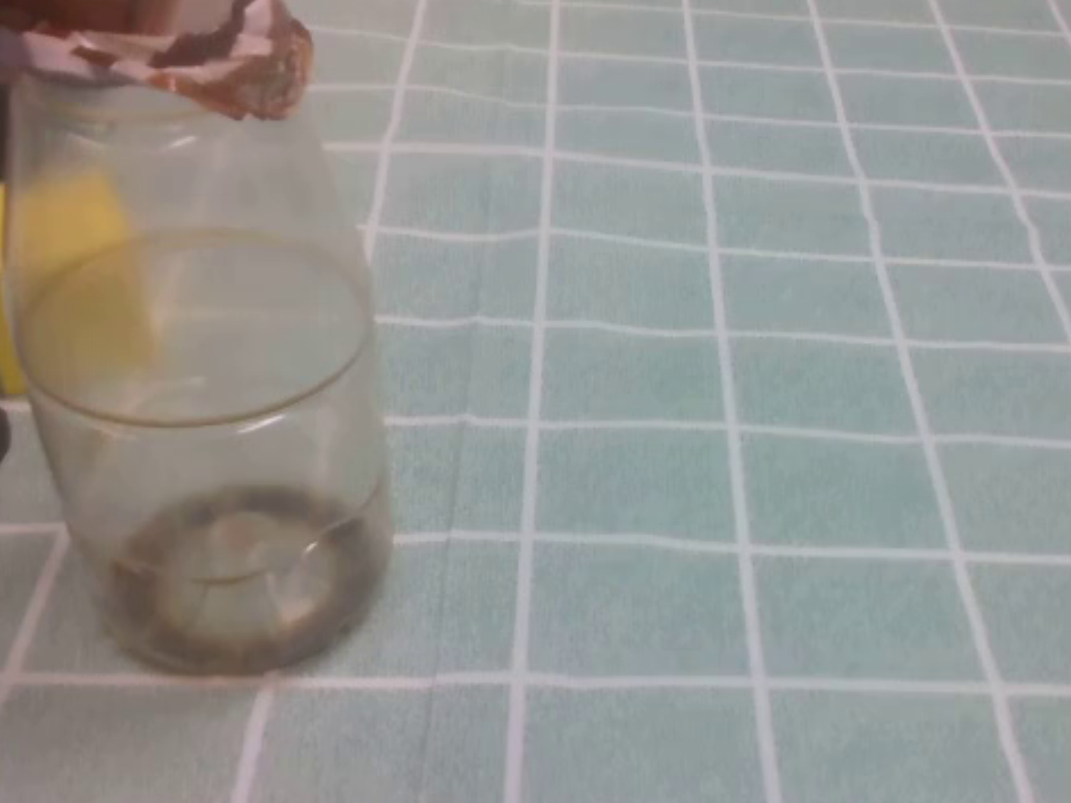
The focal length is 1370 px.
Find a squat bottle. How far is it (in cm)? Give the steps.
Position in the image: (201, 374)
Endpoints: (29, 385), (378, 358)
Span in the image = sqrt((378 - 29)^2 + (385 - 358)^2) = 350 px
Actual span: about 6.5 cm
Depth = focal length * actual span / span in the image = 1370 * 6.5 / 350 = 25.4 cm
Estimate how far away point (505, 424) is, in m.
0.379
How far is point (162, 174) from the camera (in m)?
0.235
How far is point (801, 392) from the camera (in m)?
0.407
